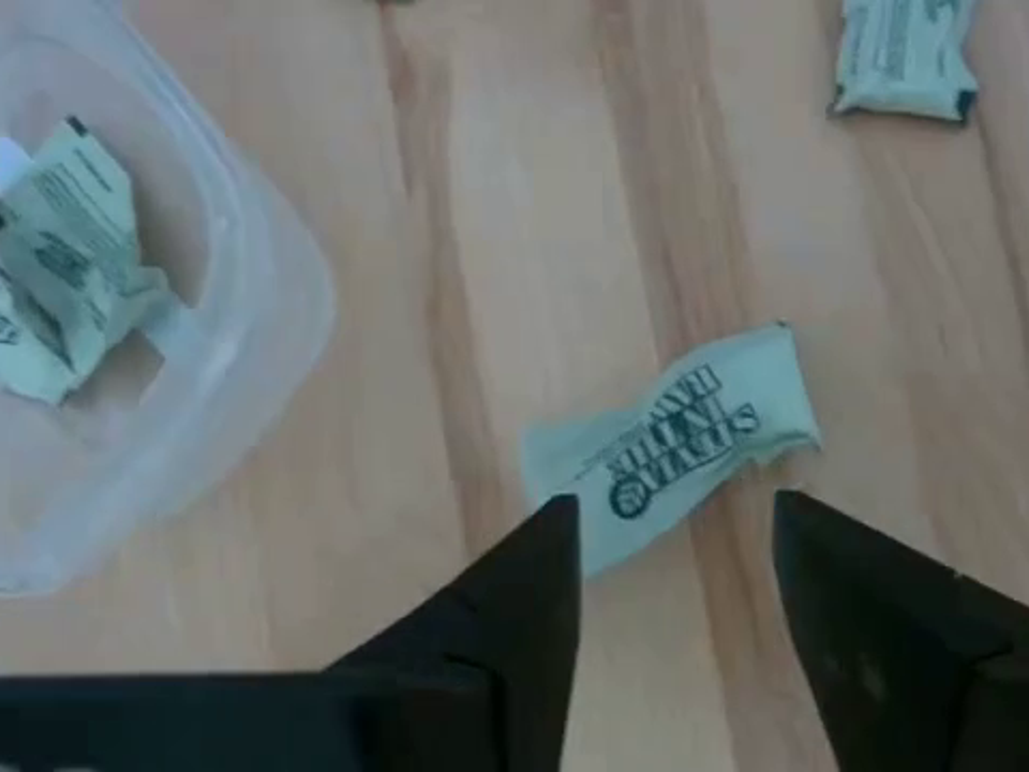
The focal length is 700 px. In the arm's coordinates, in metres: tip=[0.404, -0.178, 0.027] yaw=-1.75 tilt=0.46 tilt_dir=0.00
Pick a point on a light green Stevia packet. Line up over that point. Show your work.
Light green Stevia packet: at (905, 73)
Where the gripper would land: (672, 505)
Error right in the picture ~ 0.047 m
Error up in the picture ~ 0.085 m
Picture right, in the arm's axes = (cos(yaw), sin(yaw)) = (cos(-1.75), sin(-1.75)) = (-0.178, -0.984)
Picture up, in the arm's axes = (-sin(yaw), cos(yaw)) = (0.984, -0.178)
Move = error right * picture right + error up * picture up = 0.047 * (-0.178, -0.984) + 0.085 * (0.984, -0.178) = (0.075, -0.061) m
Target = tip + move = (0.404, -0.178) + (0.075, -0.061) = (0.479, -0.239) m
Distance to move = sqrt(0.075**2 + (-0.061)**2) = 0.097 m
Lined up to begin with (within 0.02 m)? 0.097 >= 0.02, so no
